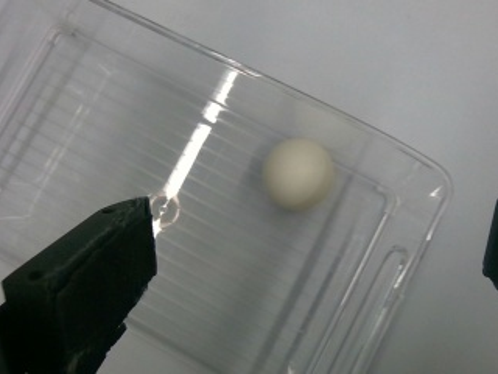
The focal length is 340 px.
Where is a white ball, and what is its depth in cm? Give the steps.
Pixel: (299, 170)
Edge pixels: (263, 174), (333, 174)
Span in pixels = 333 - 263 = 70 px
True span ≈ 3.8 cm
Distance = focal length × true span / span in pixels = 340 × 3.8 / 70 = 18.5 cm
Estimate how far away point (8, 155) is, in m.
0.227
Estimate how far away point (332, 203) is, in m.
0.218
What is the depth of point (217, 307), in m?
0.216
